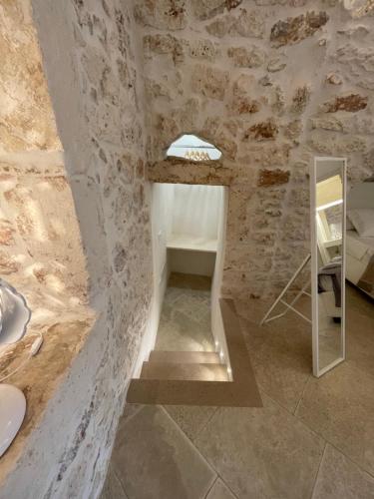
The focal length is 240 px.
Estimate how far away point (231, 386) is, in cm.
171.5
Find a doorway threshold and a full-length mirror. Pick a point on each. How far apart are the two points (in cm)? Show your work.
Doorway threshold: at (203, 387), depth ≈ 171.8 cm
Full-length mirror: at (328, 261), depth ≈ 179.1 cm
Offset in the image plane ≈ 127.6 cm
Depth offset = 179.1 - 171.8 = 7.3 cm
Total distance = √(offset in the image plane² + depth offset²) = √(127.6² + 7.3²) = 127.8 cm
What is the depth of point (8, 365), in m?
1.00
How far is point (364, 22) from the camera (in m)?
1.45
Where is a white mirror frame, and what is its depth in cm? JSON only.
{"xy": [316, 269], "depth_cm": 162.9}
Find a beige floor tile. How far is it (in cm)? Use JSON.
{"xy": [280, 358], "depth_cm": 192.7}
